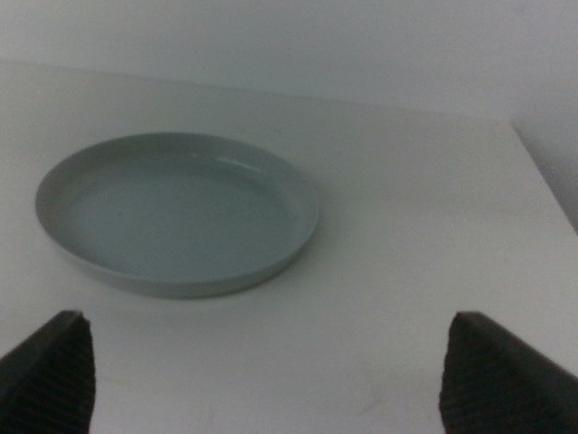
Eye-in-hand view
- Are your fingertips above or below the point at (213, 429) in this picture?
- Above.
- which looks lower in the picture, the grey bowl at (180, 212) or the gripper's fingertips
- The gripper's fingertips.
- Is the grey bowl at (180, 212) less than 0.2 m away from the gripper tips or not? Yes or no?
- No.
